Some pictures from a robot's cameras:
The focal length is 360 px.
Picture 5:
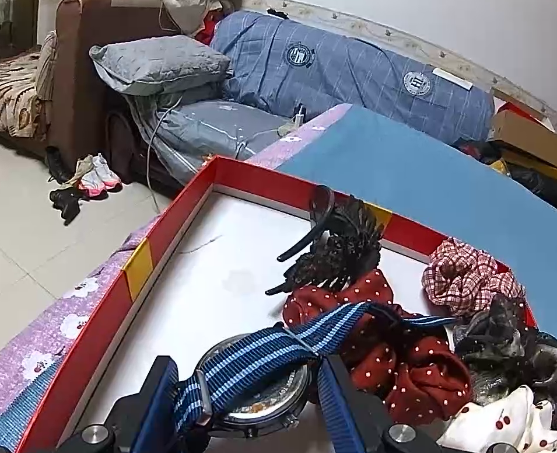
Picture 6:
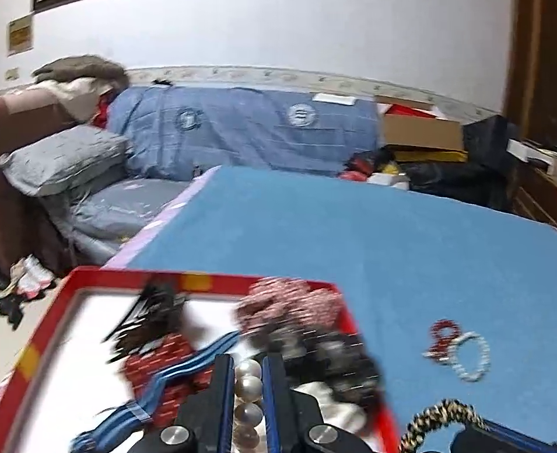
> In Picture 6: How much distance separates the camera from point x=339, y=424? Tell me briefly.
Roughly 182 mm from the viewpoint.
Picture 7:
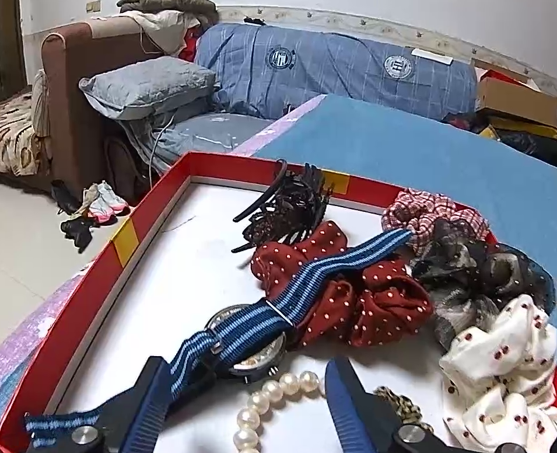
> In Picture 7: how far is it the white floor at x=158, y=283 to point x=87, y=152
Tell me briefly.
Close to 1682 mm.
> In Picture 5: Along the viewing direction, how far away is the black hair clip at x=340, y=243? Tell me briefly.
The depth is 192 mm.
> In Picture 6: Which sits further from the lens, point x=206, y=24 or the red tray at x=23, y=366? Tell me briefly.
Point x=206, y=24, it's more distant.
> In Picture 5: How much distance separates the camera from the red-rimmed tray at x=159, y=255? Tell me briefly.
184 mm from the camera.
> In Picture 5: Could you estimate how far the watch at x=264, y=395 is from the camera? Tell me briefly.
Depth: 105 mm.
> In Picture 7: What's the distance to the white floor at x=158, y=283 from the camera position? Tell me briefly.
Roughly 204 mm from the viewpoint.
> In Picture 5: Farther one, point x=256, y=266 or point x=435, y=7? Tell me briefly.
Point x=435, y=7 sits farther back.
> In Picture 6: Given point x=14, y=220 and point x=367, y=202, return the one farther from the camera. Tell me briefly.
The more distant is point x=14, y=220.
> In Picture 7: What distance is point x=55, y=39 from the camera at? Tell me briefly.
Somewhere near 1212 mm.
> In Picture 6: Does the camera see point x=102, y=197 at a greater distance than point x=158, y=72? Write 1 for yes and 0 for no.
0
